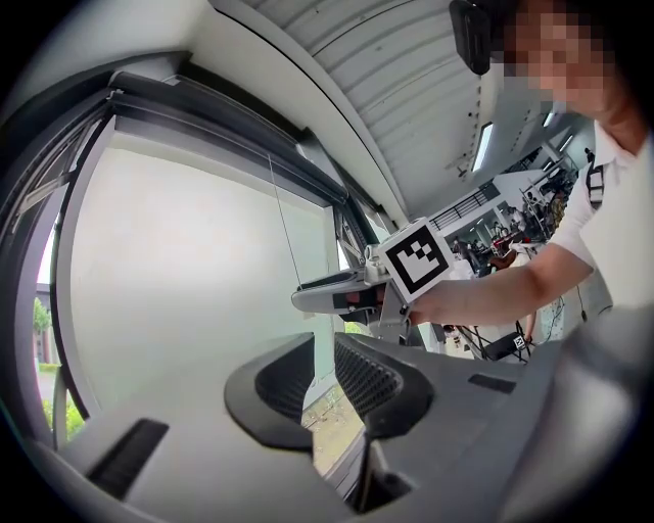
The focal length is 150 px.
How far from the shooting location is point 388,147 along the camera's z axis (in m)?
1.587

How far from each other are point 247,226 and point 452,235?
5.585 metres

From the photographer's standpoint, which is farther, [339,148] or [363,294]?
[339,148]

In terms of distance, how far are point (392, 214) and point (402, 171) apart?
0.860 m

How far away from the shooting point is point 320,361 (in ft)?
1.772

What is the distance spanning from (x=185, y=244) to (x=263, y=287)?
0.223 m

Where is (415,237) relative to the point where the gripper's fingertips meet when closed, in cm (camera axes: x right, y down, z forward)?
(8.0, -7.6, 2.7)

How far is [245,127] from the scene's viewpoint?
0.272 meters

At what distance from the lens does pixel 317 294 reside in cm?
18.8

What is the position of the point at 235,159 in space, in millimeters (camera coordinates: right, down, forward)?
(-235, -265, 330)

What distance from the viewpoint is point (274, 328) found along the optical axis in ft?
1.361

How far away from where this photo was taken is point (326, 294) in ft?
0.596

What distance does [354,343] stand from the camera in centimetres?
8.7

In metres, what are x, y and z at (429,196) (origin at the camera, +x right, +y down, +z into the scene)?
(2.421, -1.477, 3.020)

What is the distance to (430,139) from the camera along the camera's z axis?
1.539m

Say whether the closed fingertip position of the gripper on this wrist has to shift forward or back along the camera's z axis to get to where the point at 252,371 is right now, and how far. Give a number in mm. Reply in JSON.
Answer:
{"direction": "back", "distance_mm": 51}

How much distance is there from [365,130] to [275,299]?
1.565m

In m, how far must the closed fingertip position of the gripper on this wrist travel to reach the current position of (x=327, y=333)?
0.562

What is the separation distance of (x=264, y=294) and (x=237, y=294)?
0.256 ft

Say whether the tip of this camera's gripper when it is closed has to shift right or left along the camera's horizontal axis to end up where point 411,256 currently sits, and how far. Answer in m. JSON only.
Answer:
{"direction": "right", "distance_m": 0.076}

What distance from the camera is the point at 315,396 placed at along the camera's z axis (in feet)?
1.451

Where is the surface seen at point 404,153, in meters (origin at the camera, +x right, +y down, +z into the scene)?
(1.086, -1.466, 1.733)

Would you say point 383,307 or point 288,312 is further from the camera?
point 288,312

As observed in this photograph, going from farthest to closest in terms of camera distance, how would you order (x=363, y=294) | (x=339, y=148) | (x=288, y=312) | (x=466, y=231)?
1. (x=466, y=231)
2. (x=339, y=148)
3. (x=288, y=312)
4. (x=363, y=294)

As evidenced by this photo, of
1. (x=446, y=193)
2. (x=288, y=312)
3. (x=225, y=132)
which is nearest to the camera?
(x=225, y=132)

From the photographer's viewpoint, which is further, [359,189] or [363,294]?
[359,189]

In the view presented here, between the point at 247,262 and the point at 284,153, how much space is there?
12.50 inches
